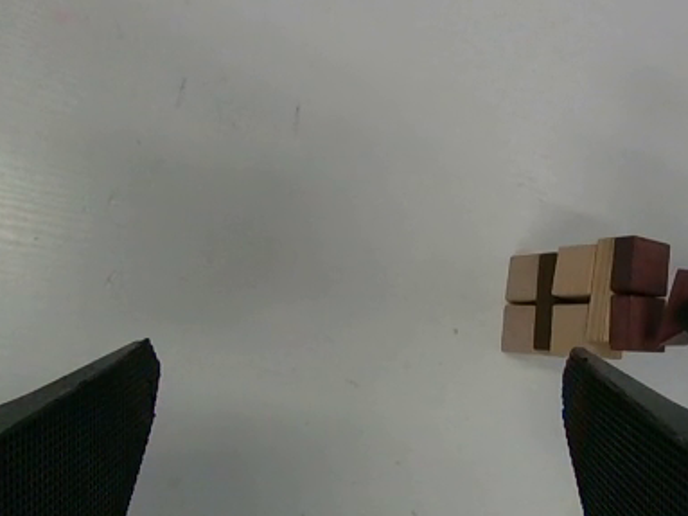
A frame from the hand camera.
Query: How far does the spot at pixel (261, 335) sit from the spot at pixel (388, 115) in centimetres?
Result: 15.2 centimeters
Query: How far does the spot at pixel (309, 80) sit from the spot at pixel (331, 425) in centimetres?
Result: 19.5 centimeters
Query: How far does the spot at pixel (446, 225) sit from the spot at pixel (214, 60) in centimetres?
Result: 16.8 centimeters
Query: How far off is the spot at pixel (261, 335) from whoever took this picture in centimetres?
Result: 38.0 centimeters
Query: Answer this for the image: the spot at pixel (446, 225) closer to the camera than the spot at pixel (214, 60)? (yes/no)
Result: No
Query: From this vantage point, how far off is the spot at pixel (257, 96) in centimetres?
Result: 38.8 centimeters
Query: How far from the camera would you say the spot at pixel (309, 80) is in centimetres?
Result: 40.2 centimeters
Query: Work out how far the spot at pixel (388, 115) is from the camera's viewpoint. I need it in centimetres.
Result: 42.4 centimeters
